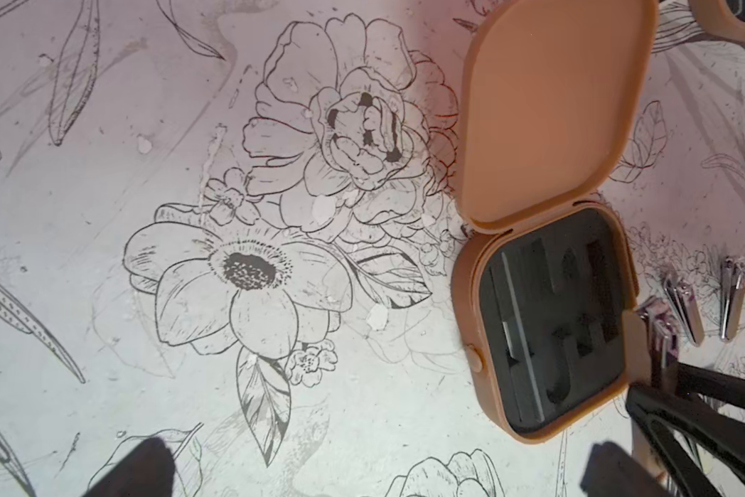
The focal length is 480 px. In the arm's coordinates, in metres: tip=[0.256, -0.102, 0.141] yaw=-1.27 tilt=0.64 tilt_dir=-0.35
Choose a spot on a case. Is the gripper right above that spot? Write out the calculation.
Case: at (543, 325)
Spot straight below the gripper: (263, 325)
Error right in the picture ≈ 0.148 m
Error up in the picture ≈ -0.010 m
Picture right, in the arm's axes = (cos(yaw), sin(yaw)) = (cos(-1.27), sin(-1.27)) = (0.296, -0.955)
Picture up, in the arm's axes = (-sin(yaw), cos(yaw)) = (0.955, 0.296)
Move = error right × picture right + error up × picture up = 0.148 × (0.296, -0.955) + (-0.010) × (0.955, 0.296) = (0.034, -0.144) m
New position = tip + move = (0.256, -0.102) + (0.034, -0.144) = (0.290, -0.246) m
Length of the move = √(0.034² + (-0.144)²) = 0.148 m
Lined up (within 0.02 m)? 0.148 ≥ 0.02, so no
